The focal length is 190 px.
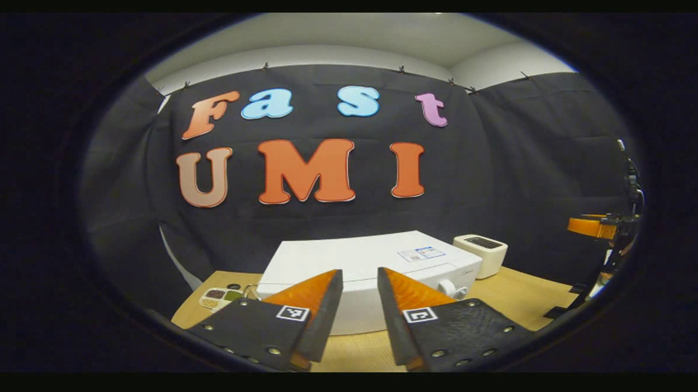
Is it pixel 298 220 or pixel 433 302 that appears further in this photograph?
pixel 298 220

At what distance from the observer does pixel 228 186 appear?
2.208ft

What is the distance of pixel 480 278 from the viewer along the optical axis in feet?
1.686

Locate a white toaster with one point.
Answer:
[480,253]

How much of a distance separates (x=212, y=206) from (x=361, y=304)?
74.6 centimetres

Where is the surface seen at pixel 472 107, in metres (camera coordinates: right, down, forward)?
(0.803, -0.665, 0.904)

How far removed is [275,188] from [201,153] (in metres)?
0.417

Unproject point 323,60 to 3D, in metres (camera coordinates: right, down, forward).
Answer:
(-0.161, -0.930, 0.853)

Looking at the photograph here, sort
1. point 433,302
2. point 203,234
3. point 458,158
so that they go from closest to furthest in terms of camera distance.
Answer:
point 433,302 < point 203,234 < point 458,158

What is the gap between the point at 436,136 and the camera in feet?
2.756

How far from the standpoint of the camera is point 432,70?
3.842 feet

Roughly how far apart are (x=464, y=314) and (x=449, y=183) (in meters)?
0.961

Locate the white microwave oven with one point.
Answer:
(367, 263)

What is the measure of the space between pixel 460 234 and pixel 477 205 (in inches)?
8.80

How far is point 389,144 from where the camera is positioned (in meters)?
0.788

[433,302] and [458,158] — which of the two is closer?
[433,302]

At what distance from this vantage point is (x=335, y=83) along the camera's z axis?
0.723 m

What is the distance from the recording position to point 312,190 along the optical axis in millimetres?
746

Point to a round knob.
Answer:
(448,287)

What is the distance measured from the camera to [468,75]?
112.5 cm
